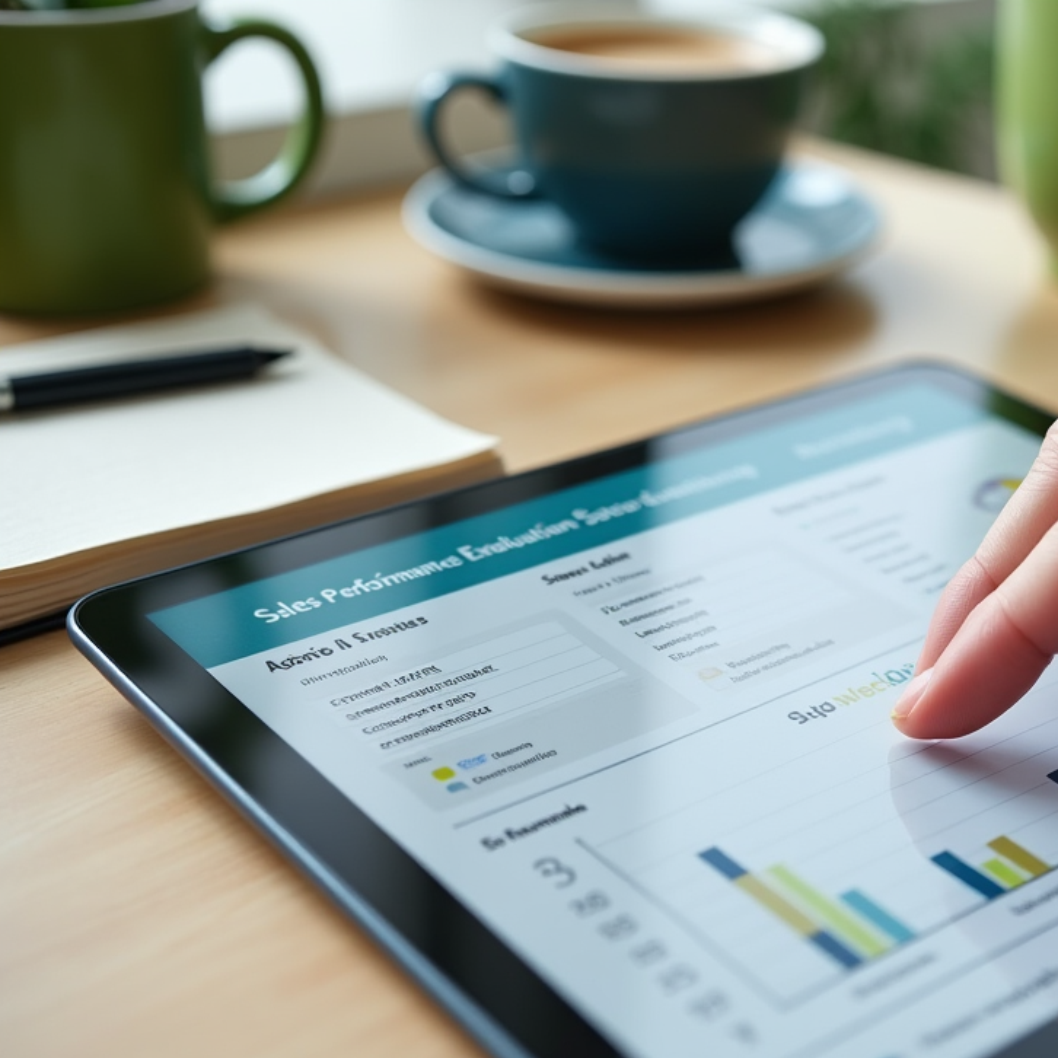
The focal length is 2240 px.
Prompt: The surface at (659, 577) or the white saucer: which one is farther away from the camera?
Response: the white saucer

Prompt: Please tell me whether the mug handle at (295, 139) or the surface at (547, 701) is farther from the camera.
Response: the mug handle at (295, 139)

Prompt: I'd like to know the distance between the mug handle at (295, 139) and the white saucer at (570, 271). I need it in centimeters.
Response: ~11.3 cm

Prompt: In this picture, how far from the camera is the surface at (287, 646) in centimeters?
Response: ~48.7 cm

Prompt: If you measured straight from the surface at (659, 577) to the surface at (742, 790) with a ruler, what would you get in centimeters?
Response: ~8.5 cm

Prompt: So how far away from us is the surface at (742, 790) in this picture in centimeters?
Response: ~44.9 cm

